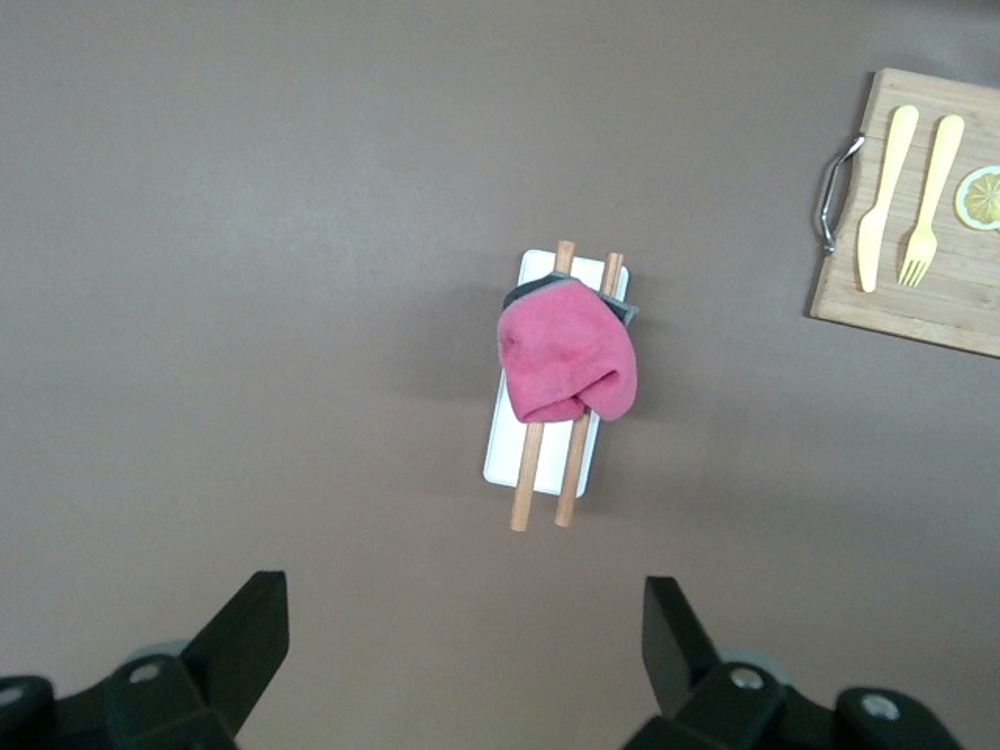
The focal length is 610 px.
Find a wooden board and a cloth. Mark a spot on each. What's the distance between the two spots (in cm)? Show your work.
Wooden board: at (922, 297), depth ≈ 58.9 cm
Cloth: at (569, 357), depth ≈ 45.3 cm
Difference in the image plane ≈ 36.7 cm
Depth difference = 58.9 - 45.3 = 13.6 cm
Total distance = √(difference in the image plane² + depth difference²) = √(36.7² + 13.6²) = 39.1 cm
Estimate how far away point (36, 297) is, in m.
0.626
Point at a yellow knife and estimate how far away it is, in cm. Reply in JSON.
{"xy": [882, 196], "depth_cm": 57.7}
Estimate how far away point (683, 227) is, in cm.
60.0
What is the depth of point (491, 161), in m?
0.598
